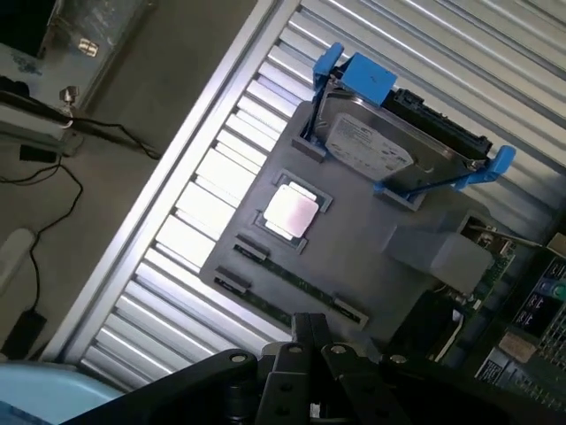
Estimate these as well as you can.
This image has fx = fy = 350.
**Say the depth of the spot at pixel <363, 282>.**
13.4 in

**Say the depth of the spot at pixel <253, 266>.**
13.5 in

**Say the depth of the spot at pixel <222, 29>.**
47.3 in

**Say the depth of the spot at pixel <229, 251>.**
13.5 in

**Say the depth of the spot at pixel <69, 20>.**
42.2 in

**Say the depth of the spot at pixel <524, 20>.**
13.5 in

